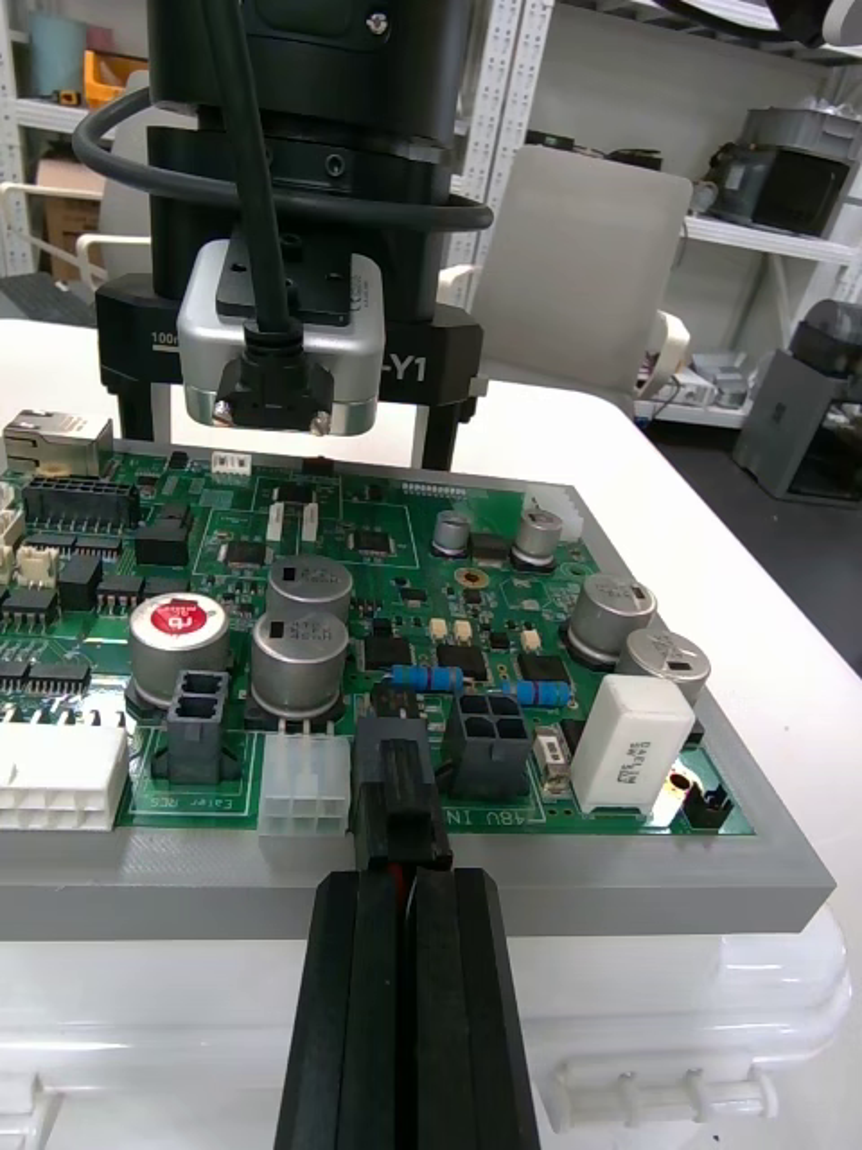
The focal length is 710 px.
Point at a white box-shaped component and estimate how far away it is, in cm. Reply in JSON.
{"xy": [629, 737], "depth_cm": 11.6}
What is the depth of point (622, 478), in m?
0.67
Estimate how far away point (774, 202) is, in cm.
242.7
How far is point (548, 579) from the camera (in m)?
0.19
